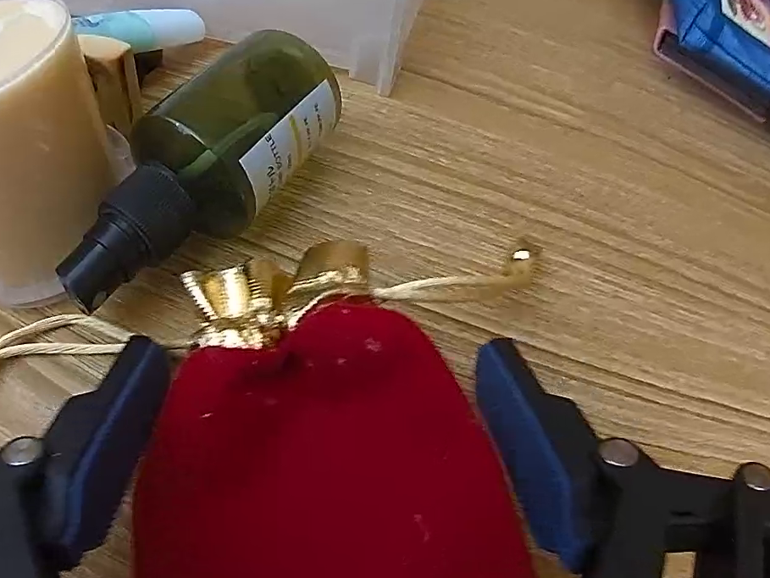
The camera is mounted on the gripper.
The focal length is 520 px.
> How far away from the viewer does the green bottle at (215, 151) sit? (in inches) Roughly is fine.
approximately 5 inches
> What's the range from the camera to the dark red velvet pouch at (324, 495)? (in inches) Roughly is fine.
approximately 4 inches
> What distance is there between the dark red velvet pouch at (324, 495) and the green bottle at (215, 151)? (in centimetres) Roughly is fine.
approximately 8 centimetres
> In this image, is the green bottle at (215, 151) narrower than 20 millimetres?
no
